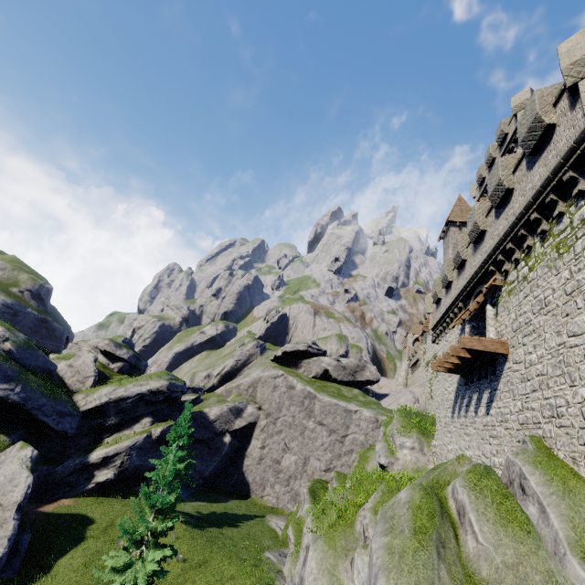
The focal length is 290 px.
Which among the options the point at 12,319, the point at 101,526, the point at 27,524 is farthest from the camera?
the point at 12,319

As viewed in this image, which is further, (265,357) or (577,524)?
(265,357)

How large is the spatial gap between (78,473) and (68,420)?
18.2 ft

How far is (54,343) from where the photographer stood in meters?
52.2

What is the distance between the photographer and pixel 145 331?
74.0 metres

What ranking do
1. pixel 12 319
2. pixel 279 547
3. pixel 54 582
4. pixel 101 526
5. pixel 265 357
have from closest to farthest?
pixel 54 582, pixel 101 526, pixel 279 547, pixel 12 319, pixel 265 357

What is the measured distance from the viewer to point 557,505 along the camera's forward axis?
7.11m

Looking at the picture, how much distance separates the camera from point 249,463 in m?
43.6

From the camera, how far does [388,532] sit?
6969 millimetres

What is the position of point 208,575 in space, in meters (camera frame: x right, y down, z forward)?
(-6.62, 22.40, 23.16)

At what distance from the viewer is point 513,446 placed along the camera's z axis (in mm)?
11047

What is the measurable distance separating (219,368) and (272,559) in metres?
33.7

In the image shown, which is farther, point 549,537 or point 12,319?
point 12,319

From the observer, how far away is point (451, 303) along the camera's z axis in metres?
20.2

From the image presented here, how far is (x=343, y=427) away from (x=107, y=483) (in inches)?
1076

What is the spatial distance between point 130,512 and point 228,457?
16.6 m

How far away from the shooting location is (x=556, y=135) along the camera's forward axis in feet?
32.1

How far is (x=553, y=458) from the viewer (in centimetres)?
848

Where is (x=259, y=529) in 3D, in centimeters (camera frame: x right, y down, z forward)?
(-363, 2581, 3183)

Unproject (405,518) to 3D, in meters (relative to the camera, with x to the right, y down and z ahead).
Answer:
(2.70, 5.41, 6.99)

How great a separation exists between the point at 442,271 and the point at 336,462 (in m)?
28.4

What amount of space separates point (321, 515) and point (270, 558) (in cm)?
1374
